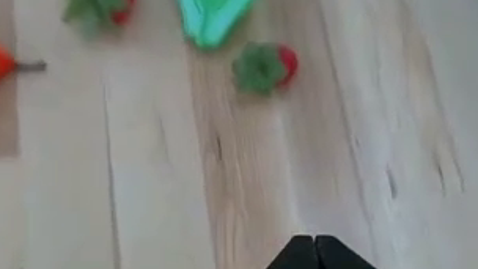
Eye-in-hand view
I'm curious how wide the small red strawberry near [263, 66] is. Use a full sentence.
The small red strawberry near [263, 66] has a width of 3.2 cm.

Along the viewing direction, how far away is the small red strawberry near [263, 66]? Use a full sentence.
The distance between the camera and the small red strawberry near [263, 66] comes out to 25.7 cm.

